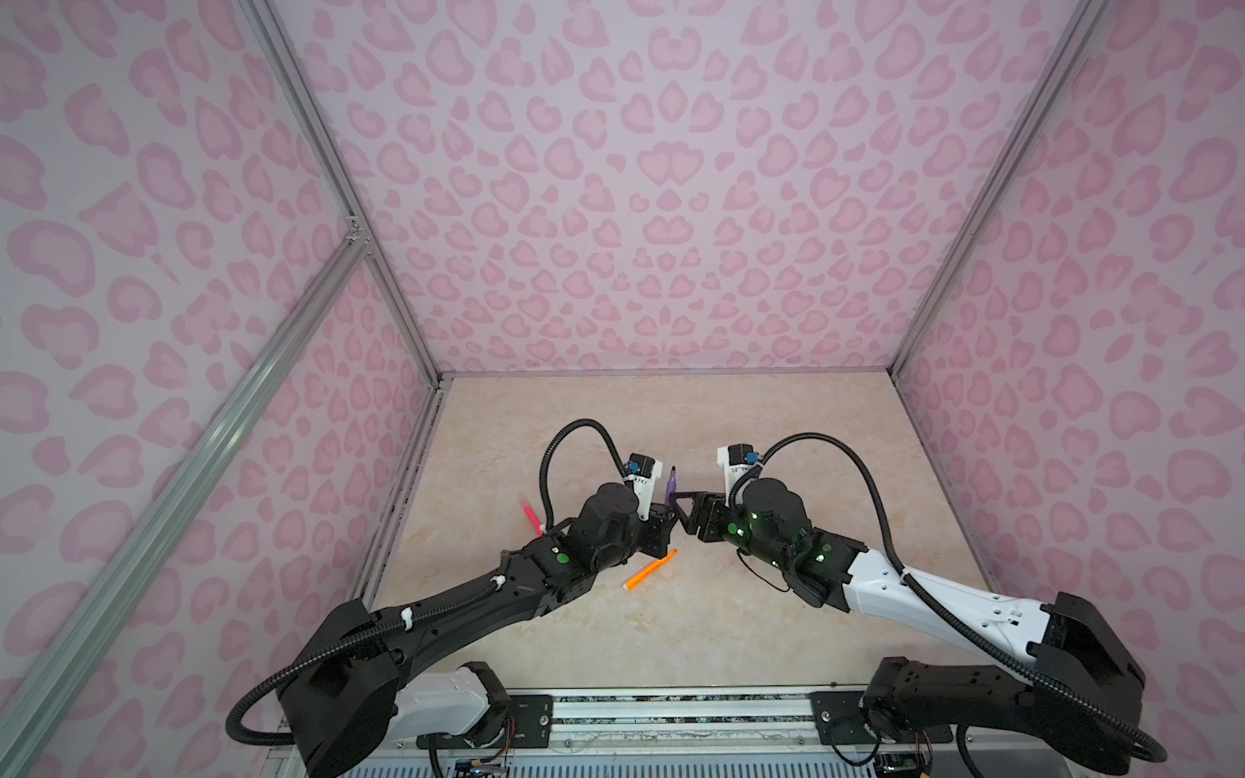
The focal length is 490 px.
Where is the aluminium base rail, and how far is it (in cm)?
(583, 721), 76.1 cm
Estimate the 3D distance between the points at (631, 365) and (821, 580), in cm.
78.8
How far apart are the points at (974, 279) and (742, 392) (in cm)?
52.7
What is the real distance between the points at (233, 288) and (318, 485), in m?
0.349
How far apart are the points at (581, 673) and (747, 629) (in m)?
0.291
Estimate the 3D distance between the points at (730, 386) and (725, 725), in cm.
72.1
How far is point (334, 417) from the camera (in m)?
0.902
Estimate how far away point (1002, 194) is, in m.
0.887
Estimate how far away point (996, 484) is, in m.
0.943
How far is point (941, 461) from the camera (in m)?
1.107
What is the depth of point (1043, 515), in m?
0.833
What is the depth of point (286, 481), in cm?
78.1
